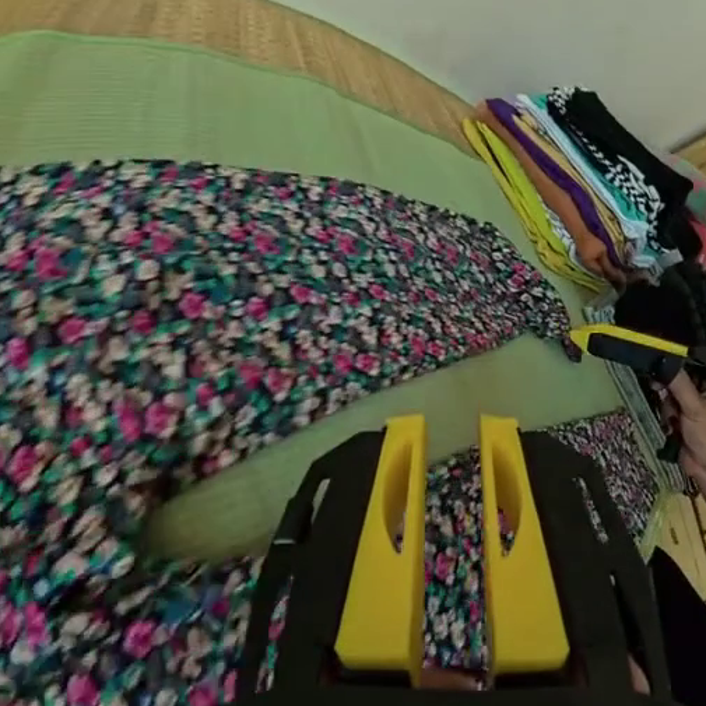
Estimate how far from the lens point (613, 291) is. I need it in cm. Roughly 66.8 cm.
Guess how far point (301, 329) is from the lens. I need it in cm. Depth: 25.7 cm.
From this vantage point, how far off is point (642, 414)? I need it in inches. It's about 20.9 in away.
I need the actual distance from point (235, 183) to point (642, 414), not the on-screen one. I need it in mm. About 652 mm, straight-line.
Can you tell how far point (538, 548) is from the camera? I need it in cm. About 6.7 cm.
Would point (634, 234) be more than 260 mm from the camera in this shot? Yes
